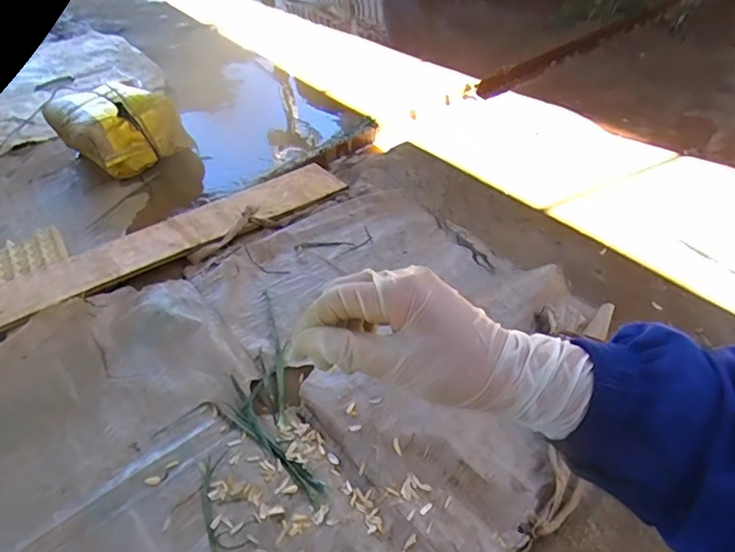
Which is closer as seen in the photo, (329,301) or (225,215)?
(329,301)

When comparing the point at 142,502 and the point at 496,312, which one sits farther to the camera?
the point at 496,312

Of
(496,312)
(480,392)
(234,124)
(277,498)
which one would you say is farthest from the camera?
(234,124)

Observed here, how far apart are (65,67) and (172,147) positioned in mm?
1051

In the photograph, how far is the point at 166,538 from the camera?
0.77 metres

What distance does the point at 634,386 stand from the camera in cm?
27.2

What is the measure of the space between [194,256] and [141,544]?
2.036 ft

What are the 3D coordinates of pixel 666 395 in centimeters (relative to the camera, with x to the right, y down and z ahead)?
(14.5, 5.8, 26.4)

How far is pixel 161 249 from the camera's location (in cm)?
122.8

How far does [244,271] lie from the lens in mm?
1180

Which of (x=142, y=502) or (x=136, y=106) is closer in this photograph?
(x=142, y=502)

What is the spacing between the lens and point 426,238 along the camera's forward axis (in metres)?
1.23

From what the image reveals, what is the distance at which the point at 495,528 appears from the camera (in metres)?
0.73

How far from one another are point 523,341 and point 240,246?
1.02 m

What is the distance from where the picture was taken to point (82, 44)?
2404mm

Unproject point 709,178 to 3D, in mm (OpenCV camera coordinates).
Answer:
(808, -231, 1285)

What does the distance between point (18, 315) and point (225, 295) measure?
0.40 meters

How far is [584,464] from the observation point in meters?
0.29

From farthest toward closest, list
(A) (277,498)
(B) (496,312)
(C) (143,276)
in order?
(C) (143,276)
(B) (496,312)
(A) (277,498)

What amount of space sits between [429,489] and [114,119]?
4.054ft

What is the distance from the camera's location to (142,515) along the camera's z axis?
2.623 ft

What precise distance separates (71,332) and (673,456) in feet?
3.41

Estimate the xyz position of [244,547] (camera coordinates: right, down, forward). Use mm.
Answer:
(-169, 372, 747)
